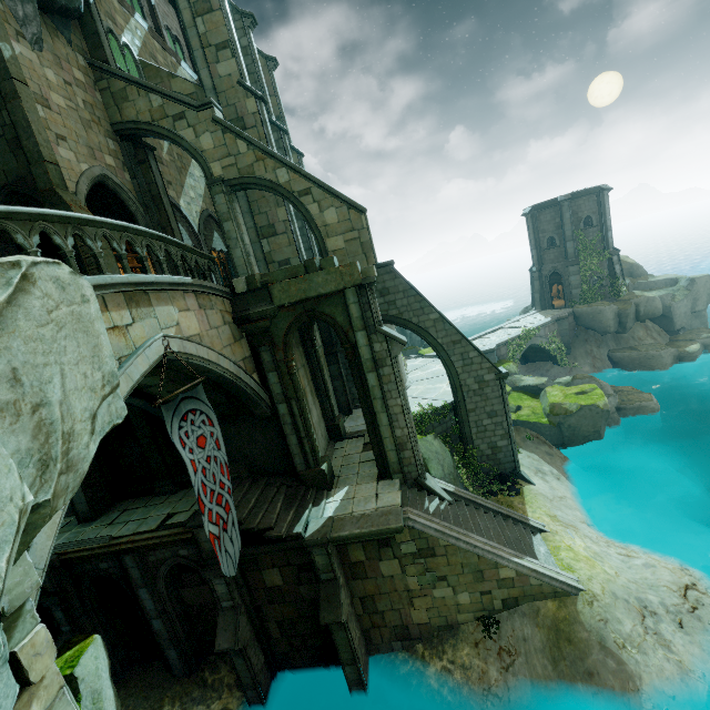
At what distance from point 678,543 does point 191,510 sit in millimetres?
18231

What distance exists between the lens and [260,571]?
37.6 feet

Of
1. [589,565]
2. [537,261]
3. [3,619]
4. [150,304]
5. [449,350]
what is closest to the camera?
[3,619]

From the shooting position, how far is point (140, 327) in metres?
7.63

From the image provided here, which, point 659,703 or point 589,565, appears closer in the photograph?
point 659,703

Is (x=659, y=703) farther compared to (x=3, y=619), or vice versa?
(x=659, y=703)

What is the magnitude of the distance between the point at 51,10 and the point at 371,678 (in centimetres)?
2568

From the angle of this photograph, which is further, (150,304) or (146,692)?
(146,692)

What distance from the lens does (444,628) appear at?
1163 centimetres

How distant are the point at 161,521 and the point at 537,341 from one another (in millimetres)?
28241

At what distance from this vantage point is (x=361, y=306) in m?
11.6

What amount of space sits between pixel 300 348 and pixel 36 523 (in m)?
13.2

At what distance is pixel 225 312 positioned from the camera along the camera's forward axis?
11.6 metres

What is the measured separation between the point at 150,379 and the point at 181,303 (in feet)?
9.74

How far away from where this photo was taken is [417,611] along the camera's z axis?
11562 mm

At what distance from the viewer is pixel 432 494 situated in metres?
13.0

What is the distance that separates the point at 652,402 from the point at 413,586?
66.1 feet

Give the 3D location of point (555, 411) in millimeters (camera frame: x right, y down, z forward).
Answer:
(11334, 3171, 20094)

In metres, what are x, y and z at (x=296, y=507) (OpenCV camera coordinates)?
(-1.99, 5.20, 12.11)

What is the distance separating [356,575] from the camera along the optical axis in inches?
451

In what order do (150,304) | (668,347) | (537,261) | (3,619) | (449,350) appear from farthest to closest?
(537,261)
(668,347)
(449,350)
(150,304)
(3,619)

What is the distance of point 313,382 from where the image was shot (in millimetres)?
16609

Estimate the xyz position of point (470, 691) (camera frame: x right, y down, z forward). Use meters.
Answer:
(3.40, 9.87, 10.41)
